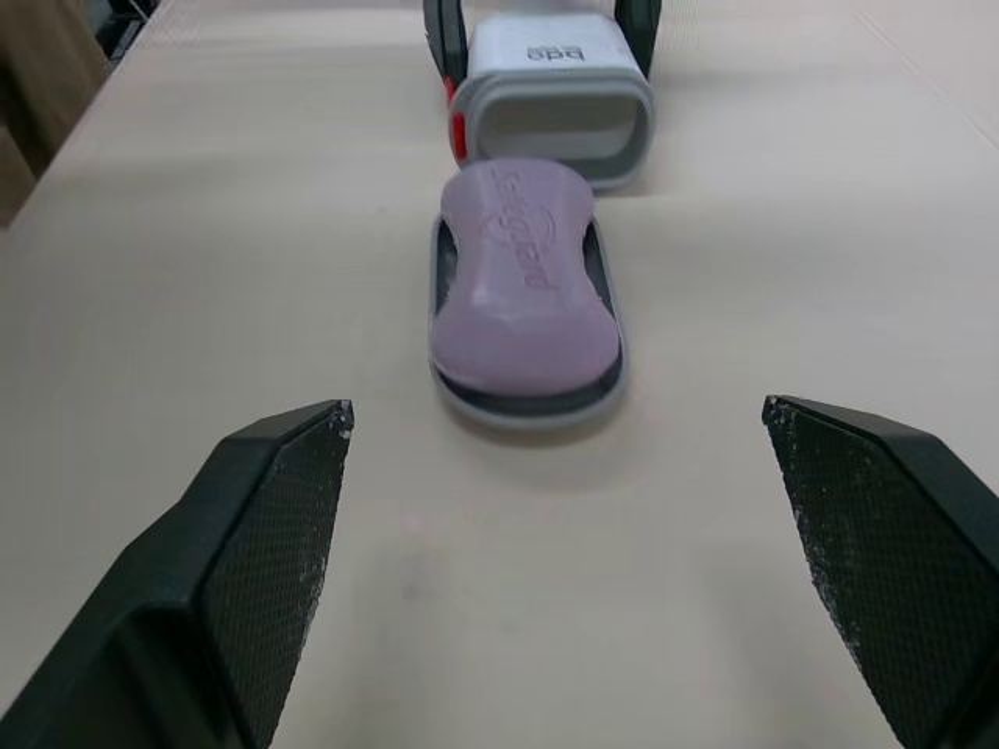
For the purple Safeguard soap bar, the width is 54 mm.
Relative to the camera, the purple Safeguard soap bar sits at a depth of 153 mm.
